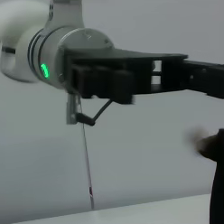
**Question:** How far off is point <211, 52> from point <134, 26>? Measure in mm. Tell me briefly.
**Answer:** distance from point <134, 26> to point <211, 52> is roughly 124 mm

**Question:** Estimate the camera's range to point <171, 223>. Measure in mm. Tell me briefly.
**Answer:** In this image, the depth of point <171, 223> is roughly 785 mm.

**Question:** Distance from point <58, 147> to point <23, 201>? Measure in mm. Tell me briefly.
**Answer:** The vector from point <23, 201> to point <58, 147> has a length of 103 mm.

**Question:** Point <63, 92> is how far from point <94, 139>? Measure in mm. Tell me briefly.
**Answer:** Going straight from point <94, 139> to point <63, 92> covers 87 mm.

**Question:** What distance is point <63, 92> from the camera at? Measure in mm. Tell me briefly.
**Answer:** The camera is separated from point <63, 92> by 818 mm.

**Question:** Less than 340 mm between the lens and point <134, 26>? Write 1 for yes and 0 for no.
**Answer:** 0

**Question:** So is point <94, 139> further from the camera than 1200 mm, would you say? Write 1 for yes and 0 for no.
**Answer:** 0

